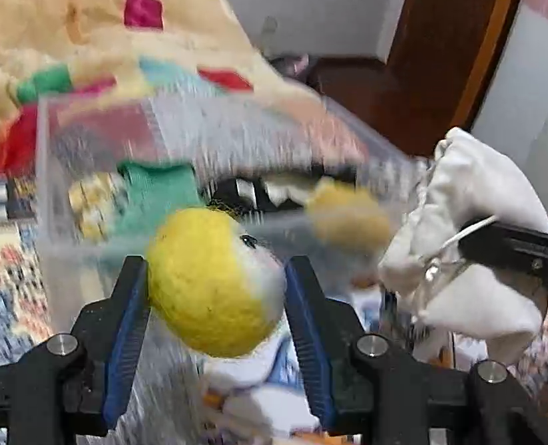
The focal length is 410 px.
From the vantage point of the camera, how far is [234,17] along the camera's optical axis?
87.3 cm

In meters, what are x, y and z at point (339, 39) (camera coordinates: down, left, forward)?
(-1.029, -0.397, 2.158)

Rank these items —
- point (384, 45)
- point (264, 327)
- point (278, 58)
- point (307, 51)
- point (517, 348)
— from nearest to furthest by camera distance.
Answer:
point (264, 327), point (517, 348), point (278, 58), point (307, 51), point (384, 45)

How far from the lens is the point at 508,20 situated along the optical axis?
1084mm

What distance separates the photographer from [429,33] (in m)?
2.011

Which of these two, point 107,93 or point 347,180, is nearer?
point 347,180

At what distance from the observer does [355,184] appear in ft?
1.079

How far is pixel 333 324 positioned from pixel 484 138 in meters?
1.485

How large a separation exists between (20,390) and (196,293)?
5.4cm

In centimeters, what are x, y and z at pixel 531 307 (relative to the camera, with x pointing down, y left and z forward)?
(3.9, -10.9, 14.6)

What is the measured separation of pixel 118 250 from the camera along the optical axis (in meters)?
0.162

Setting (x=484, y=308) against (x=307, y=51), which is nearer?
(x=484, y=308)

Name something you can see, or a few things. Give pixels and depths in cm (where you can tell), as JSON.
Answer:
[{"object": "green cloth", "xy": [159, 195], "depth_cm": 24.7}, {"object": "clear plastic box", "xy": [66, 188]}, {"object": "heaped cream blanket", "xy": [86, 28], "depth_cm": 62.9}]

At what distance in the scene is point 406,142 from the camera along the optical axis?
1.815 meters

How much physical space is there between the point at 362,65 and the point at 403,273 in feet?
8.057

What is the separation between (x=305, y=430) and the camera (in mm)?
192

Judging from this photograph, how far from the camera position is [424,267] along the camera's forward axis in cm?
16.8

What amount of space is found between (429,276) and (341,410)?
0.358ft
